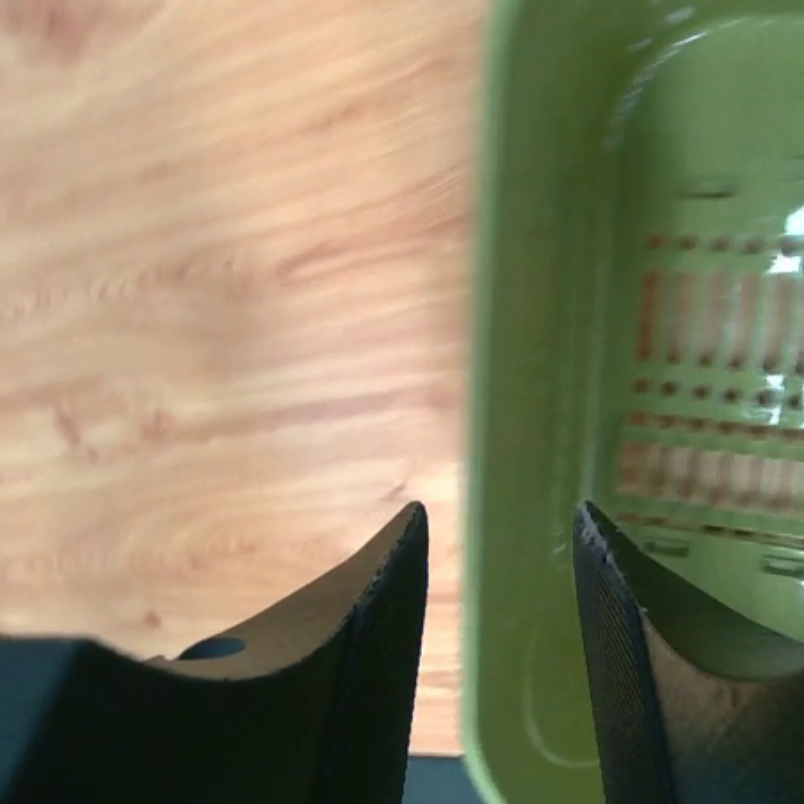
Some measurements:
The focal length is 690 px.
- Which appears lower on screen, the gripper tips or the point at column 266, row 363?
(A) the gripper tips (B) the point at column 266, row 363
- A
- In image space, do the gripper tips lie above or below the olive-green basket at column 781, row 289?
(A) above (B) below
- B
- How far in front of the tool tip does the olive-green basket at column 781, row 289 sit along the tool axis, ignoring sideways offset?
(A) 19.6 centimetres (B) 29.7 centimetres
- A
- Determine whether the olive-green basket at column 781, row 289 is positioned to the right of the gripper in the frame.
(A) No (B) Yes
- B
